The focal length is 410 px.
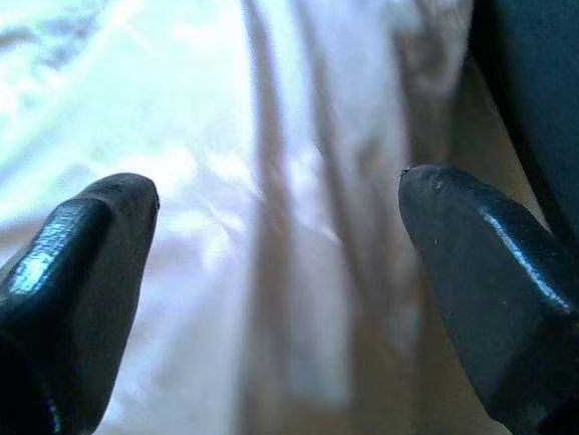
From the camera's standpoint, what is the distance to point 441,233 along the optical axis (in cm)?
8.5

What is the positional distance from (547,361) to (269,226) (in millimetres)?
153

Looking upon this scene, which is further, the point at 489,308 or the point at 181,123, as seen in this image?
the point at 181,123

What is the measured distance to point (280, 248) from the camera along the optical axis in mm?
199

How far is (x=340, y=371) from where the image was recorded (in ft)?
0.574

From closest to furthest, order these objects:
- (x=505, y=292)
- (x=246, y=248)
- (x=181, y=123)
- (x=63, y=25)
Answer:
(x=505, y=292)
(x=246, y=248)
(x=181, y=123)
(x=63, y=25)

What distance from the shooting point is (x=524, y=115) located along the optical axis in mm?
404

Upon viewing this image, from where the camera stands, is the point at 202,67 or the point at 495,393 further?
the point at 202,67

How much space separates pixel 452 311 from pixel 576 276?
2.6 centimetres

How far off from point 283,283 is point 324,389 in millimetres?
49

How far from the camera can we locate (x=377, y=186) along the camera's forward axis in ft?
0.719

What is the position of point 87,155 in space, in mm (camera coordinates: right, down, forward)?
(-132, -41, 260)

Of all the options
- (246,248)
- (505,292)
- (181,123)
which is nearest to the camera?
(505,292)

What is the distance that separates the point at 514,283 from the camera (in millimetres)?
64

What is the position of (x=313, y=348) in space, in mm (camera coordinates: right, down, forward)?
(10, 57, 178)

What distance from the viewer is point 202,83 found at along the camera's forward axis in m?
0.268

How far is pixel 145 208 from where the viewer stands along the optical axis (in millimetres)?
91

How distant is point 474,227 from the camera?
72mm

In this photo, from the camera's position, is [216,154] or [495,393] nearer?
[495,393]

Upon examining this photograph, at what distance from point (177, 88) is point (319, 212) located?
0.140m

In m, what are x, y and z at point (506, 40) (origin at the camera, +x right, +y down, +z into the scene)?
(0.219, -0.179, 0.409)

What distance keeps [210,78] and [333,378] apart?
0.656 ft

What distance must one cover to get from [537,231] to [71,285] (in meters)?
0.073
